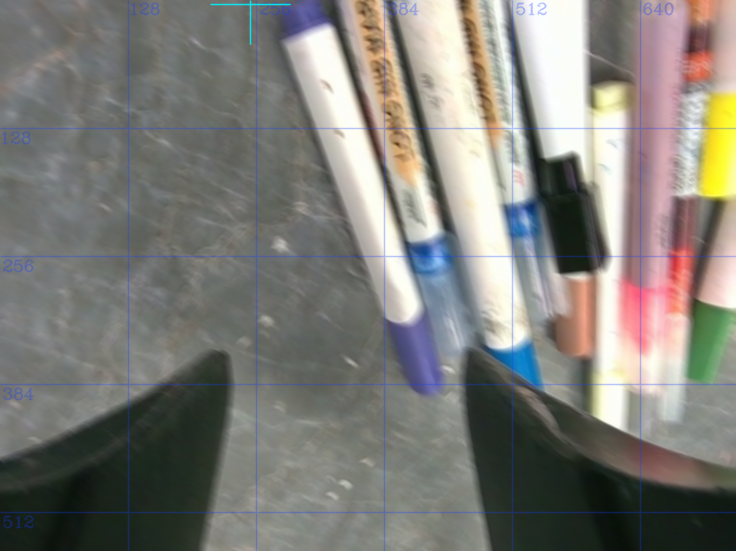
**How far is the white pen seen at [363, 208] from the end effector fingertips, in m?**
0.044 m

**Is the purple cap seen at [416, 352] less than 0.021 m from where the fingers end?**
no

